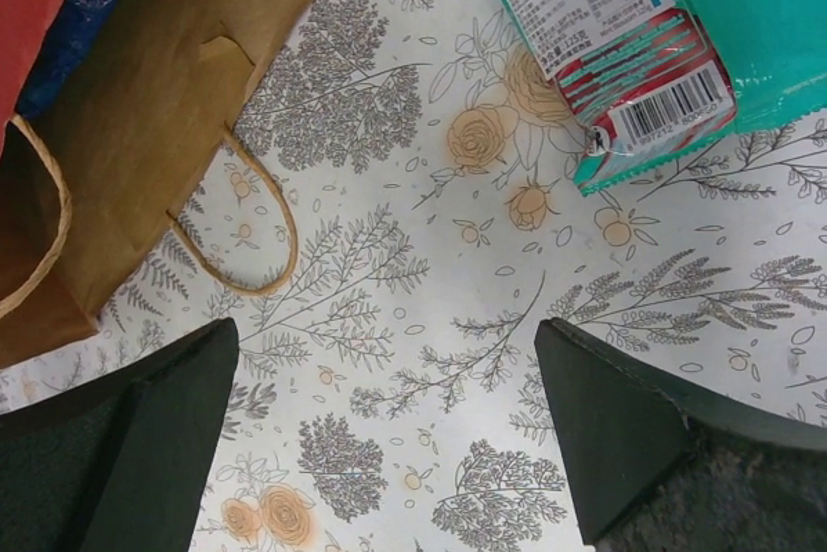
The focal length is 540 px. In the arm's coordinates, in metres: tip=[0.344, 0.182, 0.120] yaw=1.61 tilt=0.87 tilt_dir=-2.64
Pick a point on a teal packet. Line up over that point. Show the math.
Teal packet: at (678, 36)
Going straight down, the gripper lands at: (505, 277)
Gap right in the image ≈ 0.067 m
Gap up in the image ≈ 0.090 m
Image right, in the arm's axes = (cos(yaw), sin(yaw)) = (cos(1.61), sin(1.61)) = (-0.039, 0.999)
Image up, in the arm's axes = (-sin(yaw), cos(yaw)) = (-0.999, -0.039)
Move = gap right · image right + gap up · image up = 0.067 · (-0.039, 0.999) + 0.090 · (-0.999, -0.039) = (-0.093, 0.063) m
Target = tip + move = (0.344, 0.182) + (-0.093, 0.063) = (0.251, 0.245) m
Length of the move = √((-0.093)² + 0.063²) = 0.112 m
Lined up before the move (within 0.02 m)? 0.112 ≥ 0.02, so no
